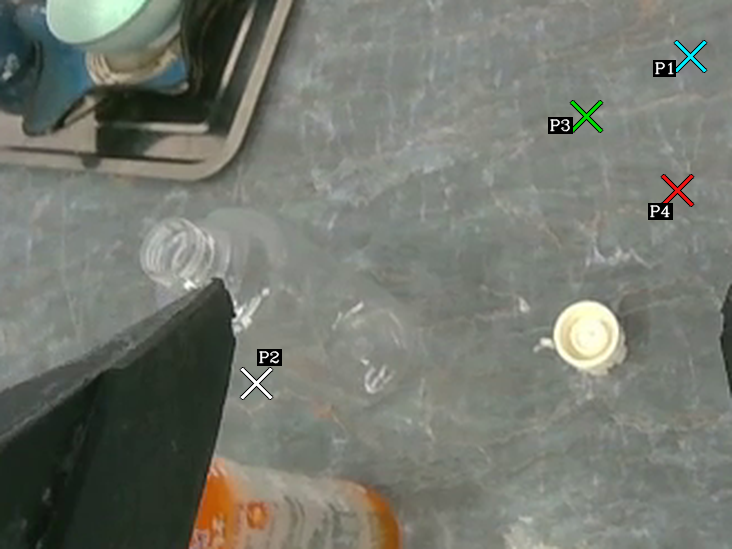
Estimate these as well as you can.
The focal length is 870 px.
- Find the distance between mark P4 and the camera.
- ~45 centimetres
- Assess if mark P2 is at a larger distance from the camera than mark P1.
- yes
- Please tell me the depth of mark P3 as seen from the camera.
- ~49 centimetres
